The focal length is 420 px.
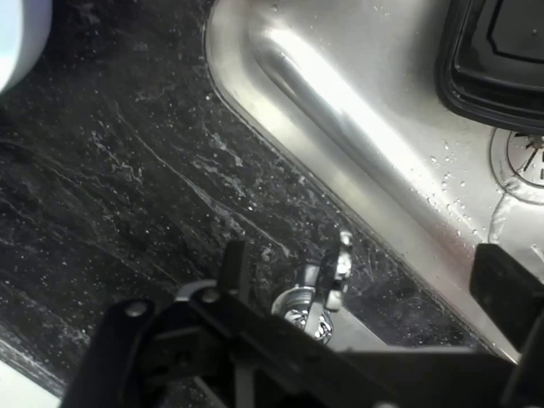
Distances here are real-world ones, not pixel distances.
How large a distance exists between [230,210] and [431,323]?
0.494ft

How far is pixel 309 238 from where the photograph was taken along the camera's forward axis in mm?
257

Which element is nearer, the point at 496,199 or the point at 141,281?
the point at 141,281

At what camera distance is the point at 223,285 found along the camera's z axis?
4.90 inches

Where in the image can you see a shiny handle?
(341, 269)

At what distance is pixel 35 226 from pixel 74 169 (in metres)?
0.043

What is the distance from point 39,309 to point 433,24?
0.326 m

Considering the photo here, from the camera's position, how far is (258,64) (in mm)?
315

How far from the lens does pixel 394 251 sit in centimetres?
26.4

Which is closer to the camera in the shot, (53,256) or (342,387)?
(342,387)

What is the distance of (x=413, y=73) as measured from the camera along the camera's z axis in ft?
1.094

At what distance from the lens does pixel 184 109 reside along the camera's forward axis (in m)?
0.234

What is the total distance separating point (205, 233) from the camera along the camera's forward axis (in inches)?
10.60

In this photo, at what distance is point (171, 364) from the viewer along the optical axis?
0.112 meters

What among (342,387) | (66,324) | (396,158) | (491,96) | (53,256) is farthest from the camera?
(396,158)

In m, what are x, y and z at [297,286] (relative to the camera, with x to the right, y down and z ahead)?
(0.016, 0.052, 0.261)

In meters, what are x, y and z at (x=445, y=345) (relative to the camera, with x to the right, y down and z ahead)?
(0.116, 0.095, 0.275)

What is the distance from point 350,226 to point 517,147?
0.678ft
